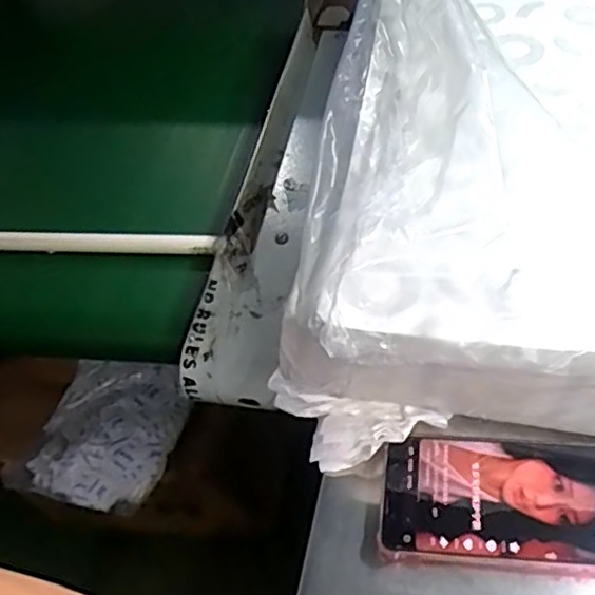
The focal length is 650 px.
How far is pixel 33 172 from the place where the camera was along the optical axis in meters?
1.021

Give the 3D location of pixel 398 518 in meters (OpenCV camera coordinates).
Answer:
(0.064, 0.137, 0.411)

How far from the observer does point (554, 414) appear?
1.366 ft

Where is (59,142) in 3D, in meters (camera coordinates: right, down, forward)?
(-0.337, -0.225, 0.972)

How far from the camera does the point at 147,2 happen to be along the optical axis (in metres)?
1.035

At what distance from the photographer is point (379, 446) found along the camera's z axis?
0.437m

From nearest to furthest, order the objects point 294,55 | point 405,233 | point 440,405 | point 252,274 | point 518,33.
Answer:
point 405,233
point 440,405
point 518,33
point 252,274
point 294,55

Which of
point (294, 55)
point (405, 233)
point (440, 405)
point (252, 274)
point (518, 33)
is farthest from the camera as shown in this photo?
point (294, 55)

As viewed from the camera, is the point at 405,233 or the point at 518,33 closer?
the point at 405,233

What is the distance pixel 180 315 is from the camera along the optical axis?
2.113 ft

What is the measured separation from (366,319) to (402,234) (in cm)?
5.4

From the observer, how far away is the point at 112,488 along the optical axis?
93.0 centimetres

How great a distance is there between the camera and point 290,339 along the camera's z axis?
43.4 cm

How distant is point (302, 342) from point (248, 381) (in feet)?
0.616

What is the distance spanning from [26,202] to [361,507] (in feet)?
2.669

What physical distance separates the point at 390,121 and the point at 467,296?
162 millimetres

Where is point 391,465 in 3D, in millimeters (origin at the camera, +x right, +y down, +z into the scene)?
(64, 111, 435)

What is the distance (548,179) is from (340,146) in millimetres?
155

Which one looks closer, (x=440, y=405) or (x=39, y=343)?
(x=440, y=405)

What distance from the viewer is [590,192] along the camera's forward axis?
41.1cm

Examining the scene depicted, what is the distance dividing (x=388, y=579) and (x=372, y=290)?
18.1cm

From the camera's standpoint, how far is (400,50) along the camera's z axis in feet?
1.796

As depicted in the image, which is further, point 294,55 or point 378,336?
point 294,55
